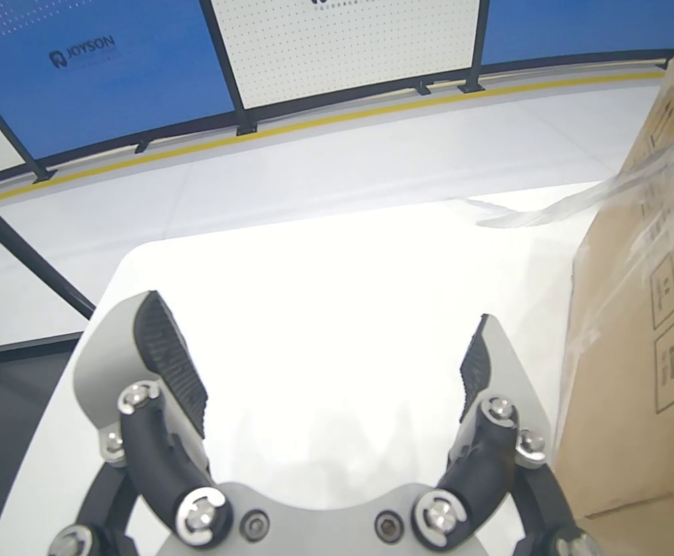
Which has the lower depth value, the surface at x=355, y=115 or the surface at x=351, y=266? Answer: The surface at x=351, y=266
If I'm looking through this camera, how far away is the surface at x=97, y=139, in cm? Round it. Write numbers in words. Answer: Two hundred four centimetres
The surface at x=43, y=520 or the surface at x=376, y=60: which one is farther away from the camera? Answer: The surface at x=376, y=60
hey which is further back, the surface at x=335, y=190 or the surface at x=25, y=484 Answer: The surface at x=335, y=190
What's the 3D distance the surface at x=376, y=60 to the surface at x=355, y=115, in cm? Round it. Write numbers in words. Answer: Thirty-four centimetres
